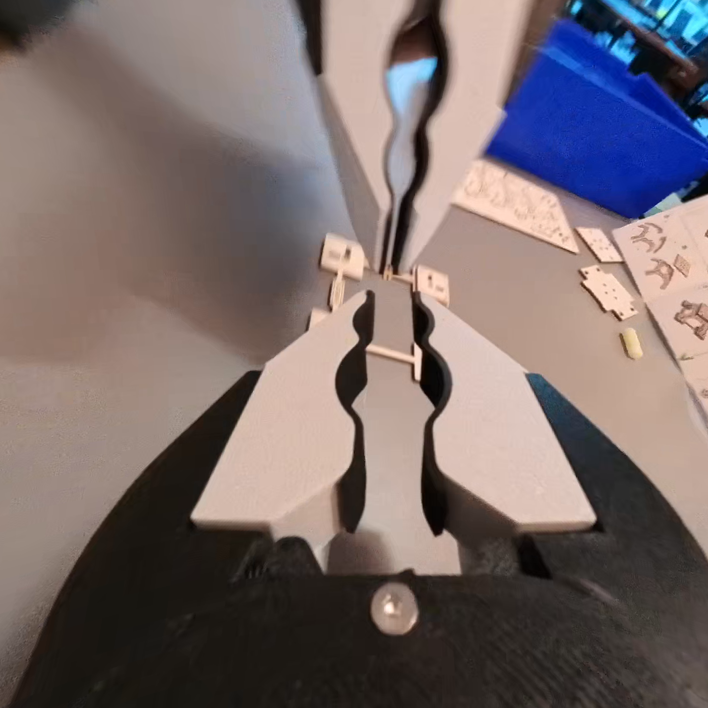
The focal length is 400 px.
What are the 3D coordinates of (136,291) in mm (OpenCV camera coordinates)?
(-93, -28, 182)

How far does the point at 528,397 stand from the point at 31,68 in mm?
302

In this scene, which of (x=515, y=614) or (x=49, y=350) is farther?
(x=49, y=350)

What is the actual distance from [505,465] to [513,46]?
12.8 cm

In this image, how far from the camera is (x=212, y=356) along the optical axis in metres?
0.18

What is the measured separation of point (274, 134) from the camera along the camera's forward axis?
27.7cm

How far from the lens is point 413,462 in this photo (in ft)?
0.61

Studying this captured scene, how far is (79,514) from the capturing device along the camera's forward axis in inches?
5.44

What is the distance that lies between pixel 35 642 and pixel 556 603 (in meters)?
0.14

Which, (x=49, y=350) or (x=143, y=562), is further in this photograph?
(x=49, y=350)

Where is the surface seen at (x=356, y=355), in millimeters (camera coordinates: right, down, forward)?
(1, 0, 103)

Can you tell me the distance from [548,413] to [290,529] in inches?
2.13

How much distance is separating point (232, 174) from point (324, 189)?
5.8cm

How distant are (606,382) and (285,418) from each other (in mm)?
269

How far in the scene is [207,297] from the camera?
19.3cm

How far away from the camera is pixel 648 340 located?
32.2cm

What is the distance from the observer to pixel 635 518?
0.201ft

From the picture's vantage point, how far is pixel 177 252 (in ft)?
0.66

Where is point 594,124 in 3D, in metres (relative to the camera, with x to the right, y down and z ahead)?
(0.236, -0.225, 0.355)

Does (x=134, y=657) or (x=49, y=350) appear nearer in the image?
(x=134, y=657)

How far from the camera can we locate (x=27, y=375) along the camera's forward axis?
15.3 cm
